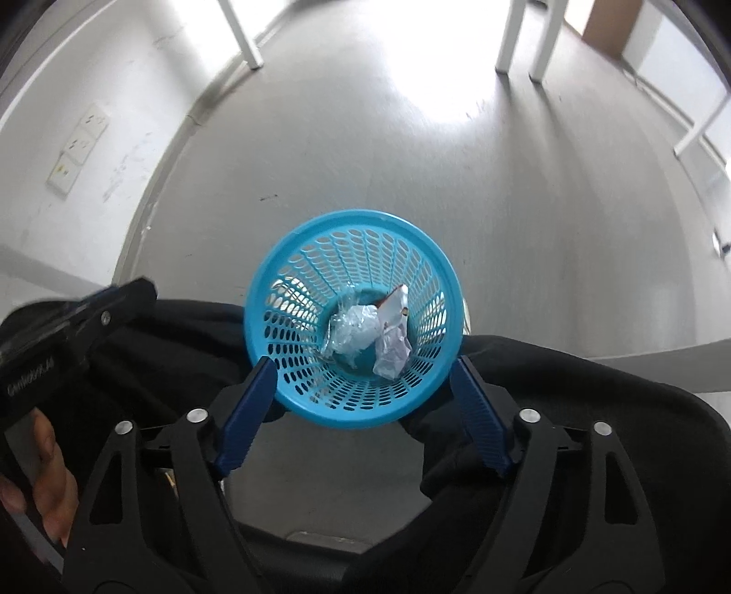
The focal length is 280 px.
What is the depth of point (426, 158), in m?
0.665
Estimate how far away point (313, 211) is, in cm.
65.5
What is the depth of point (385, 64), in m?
0.794
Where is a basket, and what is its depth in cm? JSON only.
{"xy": [352, 411], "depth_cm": 31.5}
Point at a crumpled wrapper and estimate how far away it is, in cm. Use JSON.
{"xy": [352, 336], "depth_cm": 47.2}
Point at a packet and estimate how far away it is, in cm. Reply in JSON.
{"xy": [393, 341], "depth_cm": 44.0}
